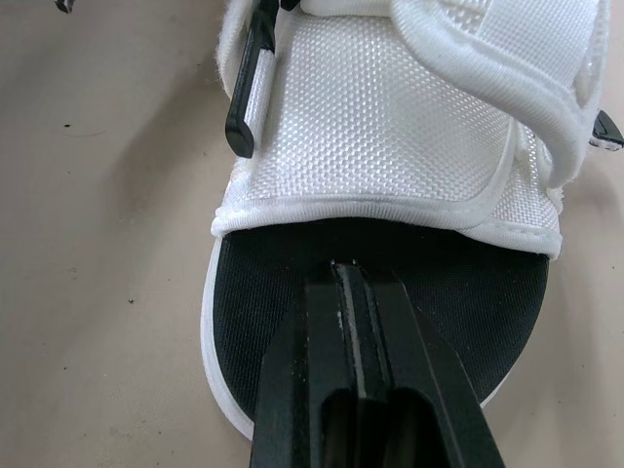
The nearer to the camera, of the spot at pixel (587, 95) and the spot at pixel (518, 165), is the spot at pixel (587, 95).
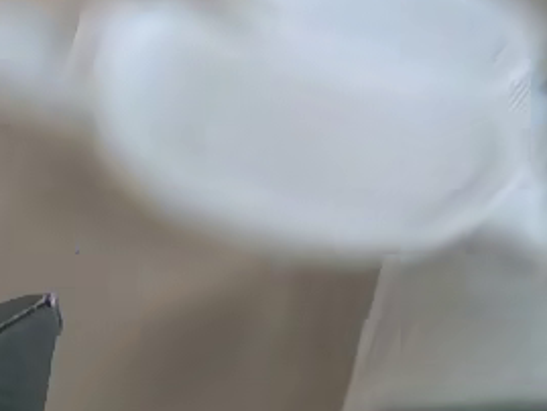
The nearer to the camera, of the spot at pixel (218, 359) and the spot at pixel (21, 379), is the spot at pixel (21, 379).
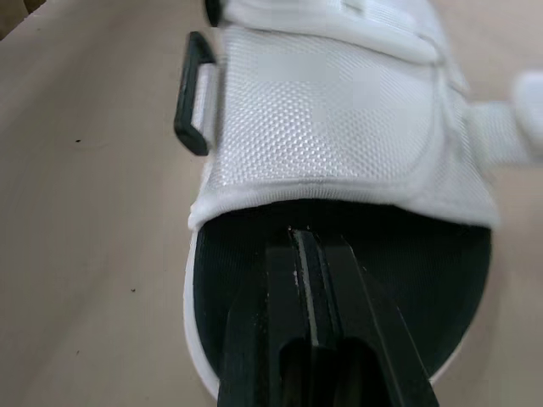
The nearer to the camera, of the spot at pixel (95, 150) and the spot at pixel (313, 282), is the spot at pixel (313, 282).
